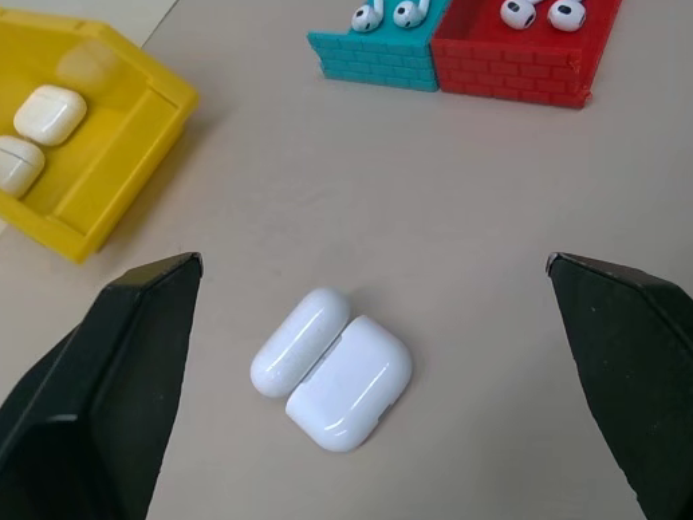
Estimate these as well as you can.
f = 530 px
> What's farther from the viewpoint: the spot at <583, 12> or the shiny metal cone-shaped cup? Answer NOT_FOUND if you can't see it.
NOT_FOUND
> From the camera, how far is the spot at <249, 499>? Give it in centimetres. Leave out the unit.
20.5
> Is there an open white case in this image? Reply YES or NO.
YES
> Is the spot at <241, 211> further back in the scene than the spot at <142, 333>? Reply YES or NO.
YES
